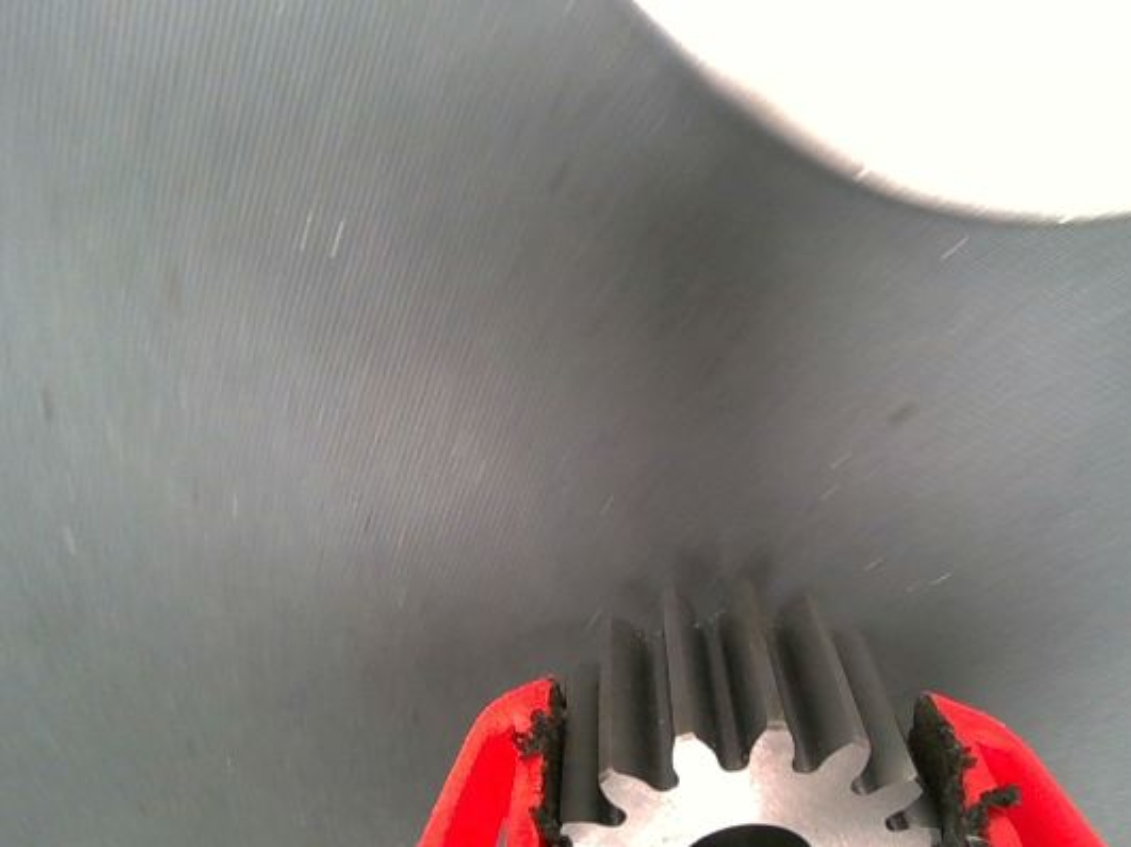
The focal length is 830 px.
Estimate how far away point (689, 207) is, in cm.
10.3
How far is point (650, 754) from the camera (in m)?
0.083
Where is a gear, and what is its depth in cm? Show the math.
Position in the image: (740, 818)
Endpoints: (565, 779), (921, 795)
Apparent span = sqrt((921 - 565)^2 + (795 - 779)^2) = 356 px
Real span ≈ 3.6 cm
Distance = focal length * real span / apparent span = 830 * 3.6 / 356 = 8.4 cm
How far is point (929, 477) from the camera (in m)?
0.122
